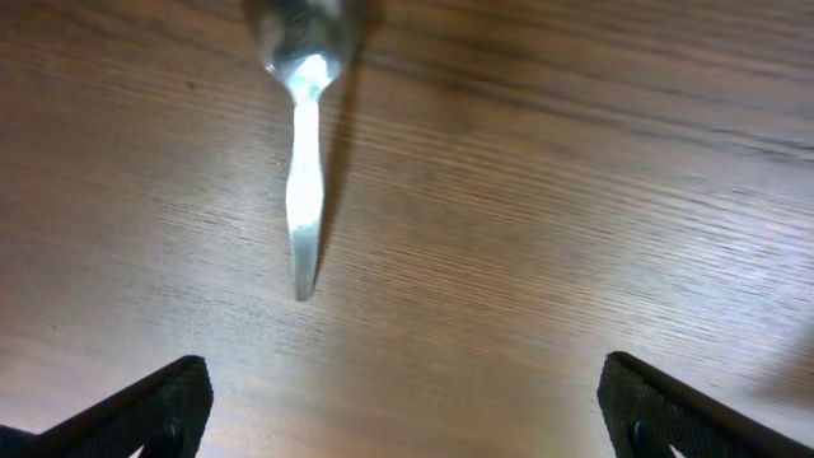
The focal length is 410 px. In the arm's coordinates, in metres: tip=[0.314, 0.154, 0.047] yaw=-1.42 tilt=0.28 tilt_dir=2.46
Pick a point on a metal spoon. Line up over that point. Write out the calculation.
Metal spoon: pixel (307, 31)
Where the gripper would land: (442, 229)
Gap right in the picture ≈ -0.036 m
Gap up in the picture ≈ 0.063 m
Picture right, in the arm's axes = (cos(yaw), sin(yaw)) = (cos(-1.42), sin(-1.42)) = (0.150, -0.989)
Picture up, in the arm's axes = (-sin(yaw), cos(yaw)) = (0.989, 0.150)
Move = gap right × picture right + gap up × picture up = -0.036 × (0.150, -0.989) + 0.063 × (0.989, 0.150) = (0.057, 0.045) m
New position = tip + move = (0.314, 0.154) + (0.057, 0.045) = (0.371, 0.199) m
Distance to move = √(0.057² + 0.045²) = 0.073 m
Lined up already (within 0.02 m)? 0.073 ≥ 0.02, so no
